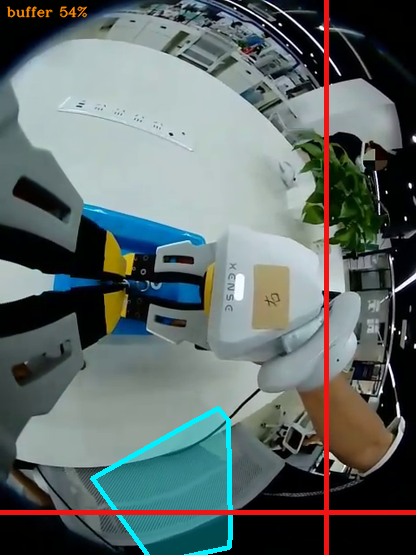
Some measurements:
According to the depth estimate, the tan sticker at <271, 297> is 68 millimeters from the camera.
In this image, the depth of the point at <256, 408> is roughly 372 millimeters.
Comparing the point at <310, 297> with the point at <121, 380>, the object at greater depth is the point at <121, 380>.
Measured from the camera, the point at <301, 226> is 603 millimeters away.
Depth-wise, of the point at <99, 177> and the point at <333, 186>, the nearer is the point at <99, 177>.
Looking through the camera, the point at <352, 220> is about 365 millimeters away.
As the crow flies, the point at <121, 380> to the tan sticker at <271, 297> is 223 millimeters.
